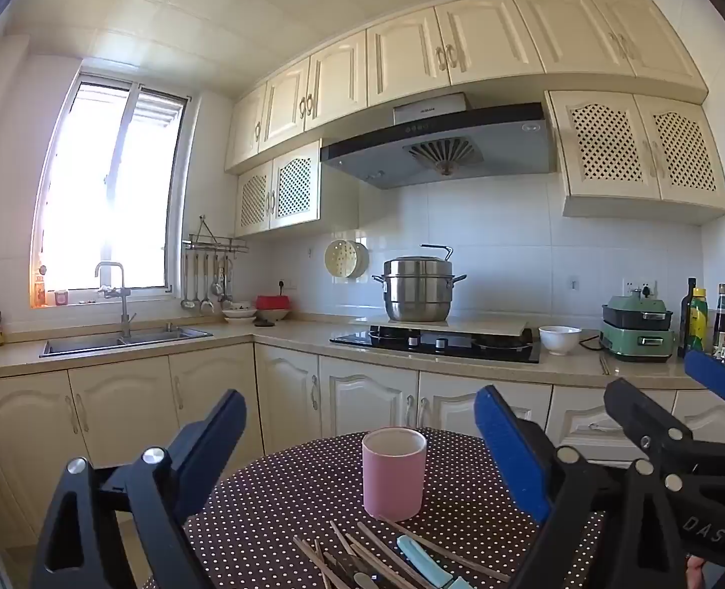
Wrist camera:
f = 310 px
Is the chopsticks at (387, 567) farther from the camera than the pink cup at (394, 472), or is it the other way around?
the pink cup
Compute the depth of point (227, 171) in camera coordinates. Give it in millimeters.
approximately 1780 millimeters
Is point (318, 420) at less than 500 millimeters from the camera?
nope
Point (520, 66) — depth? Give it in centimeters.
approximately 76.9 centimeters
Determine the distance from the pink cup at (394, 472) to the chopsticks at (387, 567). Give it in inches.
approximately 4.7 inches
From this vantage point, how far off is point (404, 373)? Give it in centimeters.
approximately 92.2 centimeters
